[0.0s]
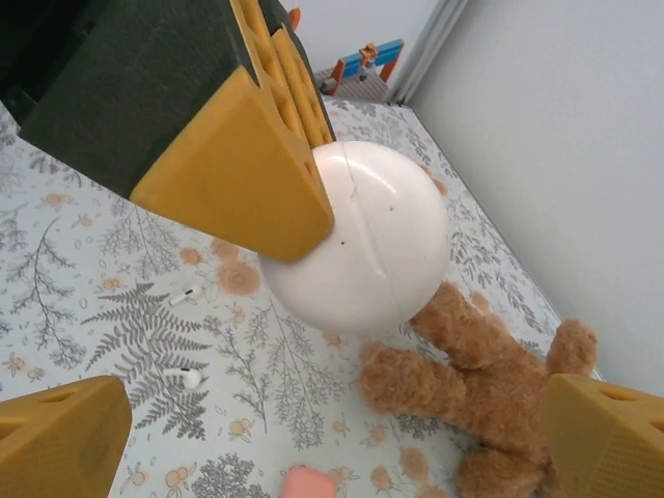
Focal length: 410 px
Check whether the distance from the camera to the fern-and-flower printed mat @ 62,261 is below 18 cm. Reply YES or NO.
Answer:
NO
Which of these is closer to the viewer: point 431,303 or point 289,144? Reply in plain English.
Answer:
Point 289,144 sits closer.
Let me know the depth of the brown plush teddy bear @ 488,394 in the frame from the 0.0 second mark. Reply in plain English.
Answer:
About 39.1 cm.
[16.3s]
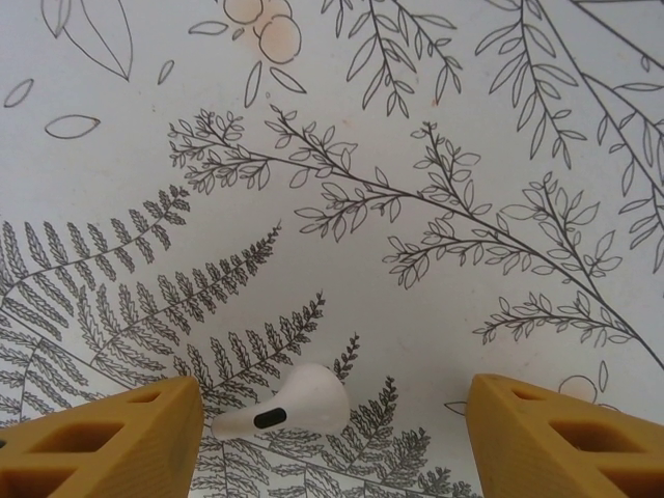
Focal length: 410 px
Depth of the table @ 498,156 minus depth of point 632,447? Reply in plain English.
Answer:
By about 2.2 cm.
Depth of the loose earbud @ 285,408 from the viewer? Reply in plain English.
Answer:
The loose earbud @ 285,408 sits about 8.3 cm away.
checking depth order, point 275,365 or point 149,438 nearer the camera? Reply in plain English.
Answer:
It's point 149,438.
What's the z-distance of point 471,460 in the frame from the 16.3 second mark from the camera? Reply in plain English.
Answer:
The camera is 9.7 cm from point 471,460 in the frame from the 16.3 second mark.
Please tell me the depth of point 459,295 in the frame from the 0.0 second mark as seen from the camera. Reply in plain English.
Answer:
Around 39.6 cm.
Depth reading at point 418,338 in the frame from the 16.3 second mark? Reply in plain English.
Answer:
Close to 9.3 cm.
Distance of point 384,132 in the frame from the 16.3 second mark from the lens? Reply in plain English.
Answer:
8.7 cm, roughly.
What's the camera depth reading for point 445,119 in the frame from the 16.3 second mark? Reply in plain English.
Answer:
The camera is 8.6 cm from point 445,119 in the frame from the 16.3 second mark.
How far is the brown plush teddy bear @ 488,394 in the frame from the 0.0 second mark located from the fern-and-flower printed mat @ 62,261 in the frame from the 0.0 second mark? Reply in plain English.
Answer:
Straight line: 42.4 cm.
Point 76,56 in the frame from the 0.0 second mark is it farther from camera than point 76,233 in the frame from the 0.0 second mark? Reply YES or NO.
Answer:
NO
